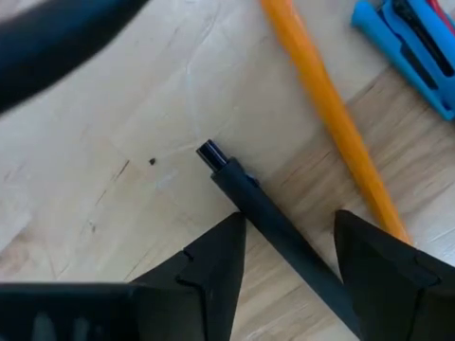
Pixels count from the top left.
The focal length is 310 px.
Tell me if the orange pencil is further right than the fingers. Answer: Yes.
How far must the end effector travel sideways and vertically to aim directly at the blue pen? No need to be exact. Answer: Right 3 centimeters, up 6 centimeters.
